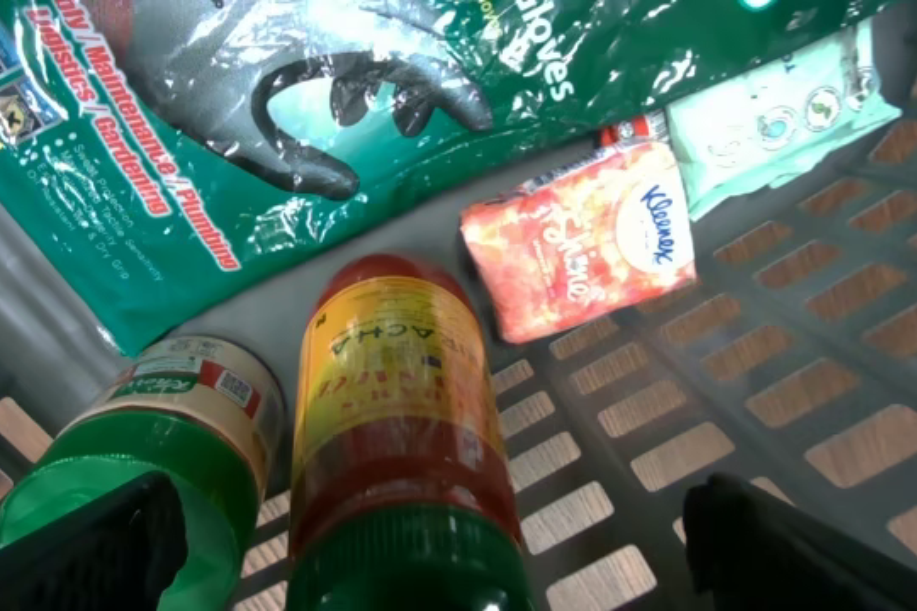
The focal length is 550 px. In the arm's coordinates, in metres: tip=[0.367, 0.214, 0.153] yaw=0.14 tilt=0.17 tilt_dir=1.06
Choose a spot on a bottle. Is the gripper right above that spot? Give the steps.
Bottle: at (405, 525)
Where the gripper would land: (407, 293)
Gap right in the image: about -0.006 m
Gap up in the image: about -0.003 m
Image right, in the arm's axes = (cos(yaw), sin(yaw)) = (cos(0.14), sin(0.14)) = (0.990, 0.140)
Image up, in the arm's axes = (-sin(yaw), cos(yaw)) = (-0.140, 0.990)
Move = gap right * image right + gap up * image up = -0.006 * (0.990, 0.140) + (-0.003) * (-0.140, 0.990) = (-0.006, -0.004) m
New position = tip + move = (0.367, 0.214) + (-0.006, -0.004) = (0.361, 0.210) m
Distance to move = sqrt((-0.006)^2 + (-0.004)^2) = 0.007 m
Lined up (within 0.02 m)? 0.007 < 0.02, so yes
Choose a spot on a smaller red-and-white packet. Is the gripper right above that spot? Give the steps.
Smaller red-and-white packet: at (583, 248)
Where the gripper would land: (407, 293)
Gap right in the image: about 0.063 m
Gap up in the image: about 0.019 m
Image right, in the arm's axes = (cos(yaw), sin(yaw)) = (cos(0.14), sin(0.14)) = (0.990, 0.140)
Image up, in the arm's axes = (-sin(yaw), cos(yaw)) = (-0.140, 0.990)
Move = gap right * image right + gap up * image up = 0.063 * (0.990, 0.140) + 0.019 * (-0.140, 0.990) = (0.060, 0.028) m
New position = tip + move = (0.367, 0.214) + (0.060, 0.028) = (0.427, 0.242) m
Distance to move = sqrt(0.060^2 + 0.028^2) = 0.066 m
Lined up (within 0.02 m)? 0.066 >= 0.02, so no
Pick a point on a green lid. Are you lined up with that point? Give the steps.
Green lid: at (367, 569)
Where the gripper would land: (407, 293)
Gap right in the image: about -0.012 m
Gap up in the image: about -0.007 m
Image right, in the arm's axes = (cos(yaw), sin(yaw)) = (cos(0.14), sin(0.14)) = (0.990, 0.140)
Image up, in the arm's axes = (-sin(yaw), cos(yaw)) = (-0.140, 0.990)
Move = gap right * image right + gap up * image up = -0.012 * (0.990, 0.140) + (-0.007) * (-0.140, 0.990) = (-0.011, -0.009) m
New position = tip + move = (0.367, 0.214) + (-0.011, -0.009) = (0.356, 0.205) m
Distance to move = sqrt((-0.011)^2 + (-0.009)^2) = 0.014 m
Lined up (within 0.02 m)? 0.014 < 0.02, so yes
